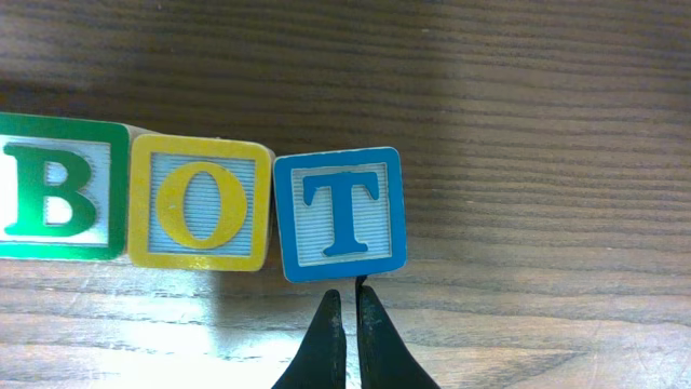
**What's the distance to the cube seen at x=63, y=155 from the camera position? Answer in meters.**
0.072 meters

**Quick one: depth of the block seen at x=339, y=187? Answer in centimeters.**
8.2 centimeters

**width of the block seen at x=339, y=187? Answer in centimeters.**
3.0 centimeters

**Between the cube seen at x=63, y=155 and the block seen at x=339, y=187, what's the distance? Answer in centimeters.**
5.9 centimeters

